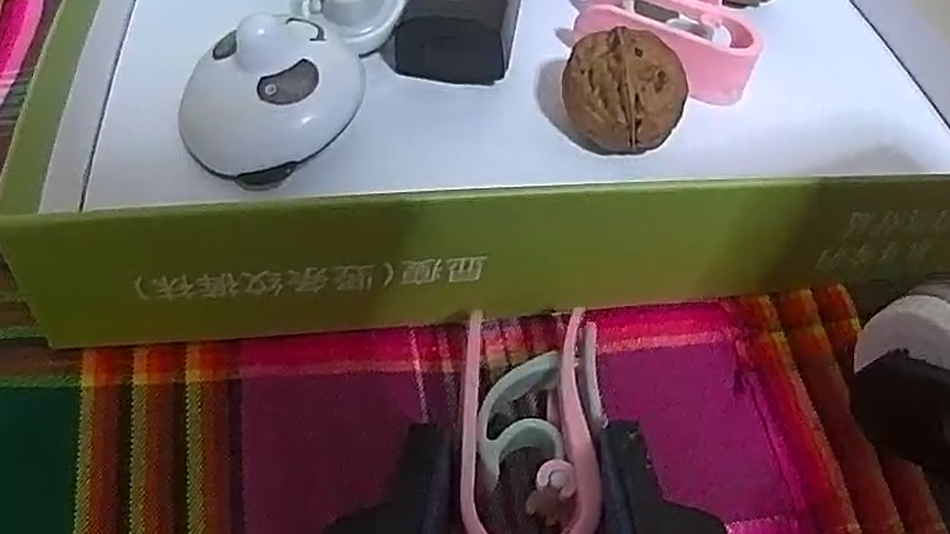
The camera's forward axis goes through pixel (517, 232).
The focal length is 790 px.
**where is the pink clip relative to the camera? answer as x, y, z in m, using x right, y down, z forward.**
[0.000, 0.044, 0.119]

**What is the camera-relative position of the glossy white panda-shaped gadget, in m, with the axes x right, y down, z forward?**
[-0.050, -0.026, 0.147]

